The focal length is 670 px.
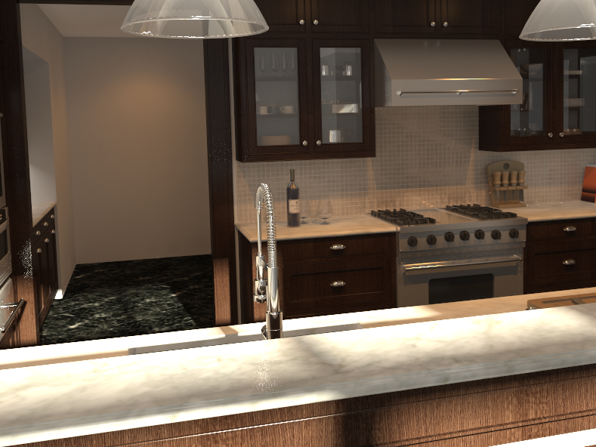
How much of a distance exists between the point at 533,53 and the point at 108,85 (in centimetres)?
489

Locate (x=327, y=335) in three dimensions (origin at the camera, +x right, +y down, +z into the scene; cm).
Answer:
(7, 27, 161)

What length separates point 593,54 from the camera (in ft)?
15.6

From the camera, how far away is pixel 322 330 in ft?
7.58

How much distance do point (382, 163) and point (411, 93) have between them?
0.77 metres

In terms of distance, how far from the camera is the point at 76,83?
754 centimetres

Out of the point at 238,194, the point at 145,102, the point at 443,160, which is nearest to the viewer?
the point at 238,194

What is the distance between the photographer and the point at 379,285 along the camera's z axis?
4.28 meters

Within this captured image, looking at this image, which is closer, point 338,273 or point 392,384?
point 392,384

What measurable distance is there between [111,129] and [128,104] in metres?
0.35

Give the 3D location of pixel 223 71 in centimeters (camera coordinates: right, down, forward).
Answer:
(-50, -102, 443)

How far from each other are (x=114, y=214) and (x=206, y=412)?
6.89 m

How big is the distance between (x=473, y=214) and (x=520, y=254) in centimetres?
42

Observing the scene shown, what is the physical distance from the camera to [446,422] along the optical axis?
1.41m

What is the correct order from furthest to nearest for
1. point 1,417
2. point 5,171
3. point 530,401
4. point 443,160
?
point 443,160 > point 5,171 > point 530,401 > point 1,417

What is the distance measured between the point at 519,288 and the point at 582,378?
315 cm

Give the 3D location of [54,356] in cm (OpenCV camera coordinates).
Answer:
(-73, 40, 208)

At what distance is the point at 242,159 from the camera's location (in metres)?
4.25

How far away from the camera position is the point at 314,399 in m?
1.31

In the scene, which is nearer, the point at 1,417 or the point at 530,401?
the point at 1,417

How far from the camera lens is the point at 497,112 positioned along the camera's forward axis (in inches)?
183

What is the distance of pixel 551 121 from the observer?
4735mm

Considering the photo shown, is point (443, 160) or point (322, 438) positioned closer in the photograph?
point (322, 438)
